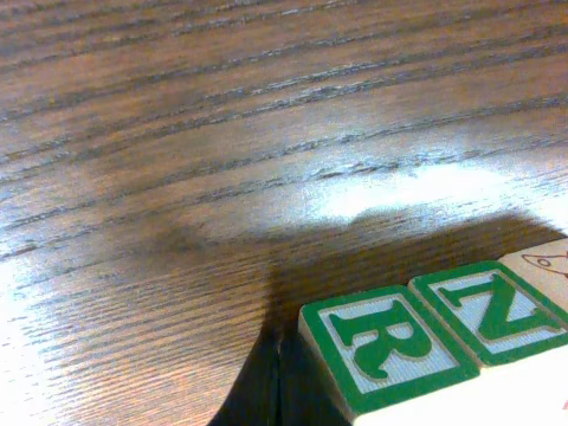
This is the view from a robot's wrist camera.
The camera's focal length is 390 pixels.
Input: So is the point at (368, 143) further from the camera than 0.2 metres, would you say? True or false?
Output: False
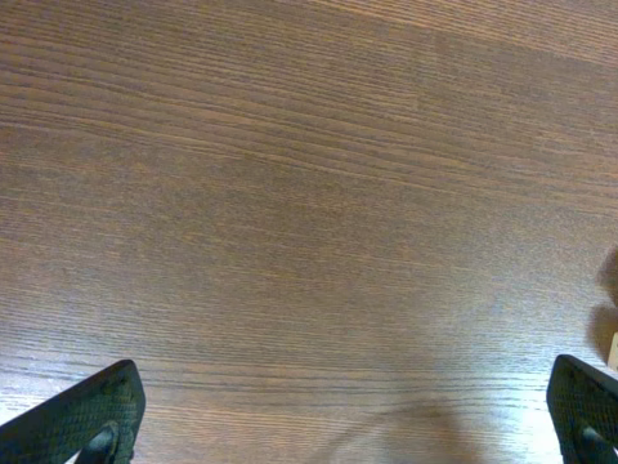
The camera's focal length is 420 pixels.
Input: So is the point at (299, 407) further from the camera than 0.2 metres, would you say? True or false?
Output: True
